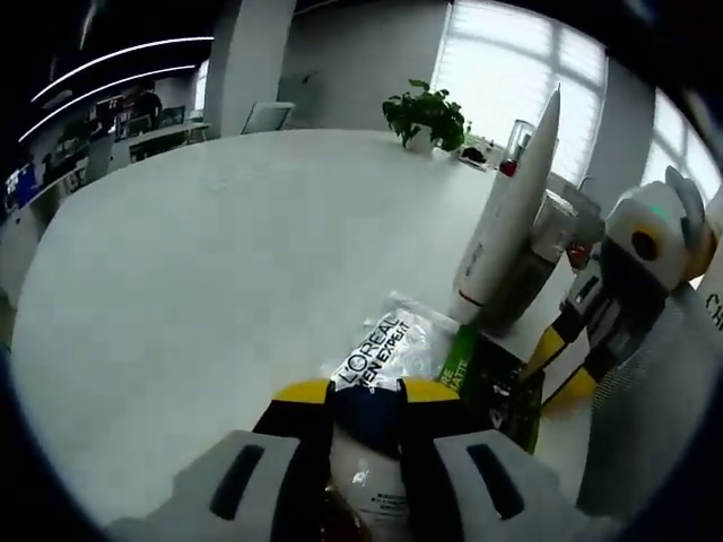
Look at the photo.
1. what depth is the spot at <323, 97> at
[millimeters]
Roughly 2444 mm
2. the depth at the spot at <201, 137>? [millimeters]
Roughly 1740 mm
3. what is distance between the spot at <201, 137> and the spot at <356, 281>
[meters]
Roughly 2.676 m
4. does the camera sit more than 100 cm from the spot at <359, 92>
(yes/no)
Yes
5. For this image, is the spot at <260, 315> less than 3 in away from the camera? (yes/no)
No
